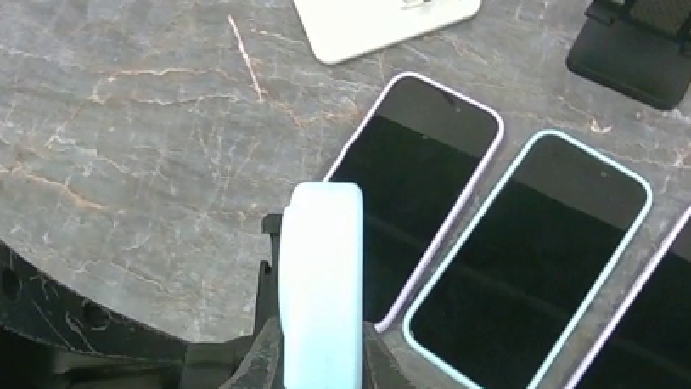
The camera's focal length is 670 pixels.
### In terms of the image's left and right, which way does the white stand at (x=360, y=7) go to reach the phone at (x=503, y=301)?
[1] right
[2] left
1

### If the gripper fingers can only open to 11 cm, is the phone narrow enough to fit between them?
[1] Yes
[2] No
1

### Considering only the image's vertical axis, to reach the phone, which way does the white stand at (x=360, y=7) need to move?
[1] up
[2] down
2

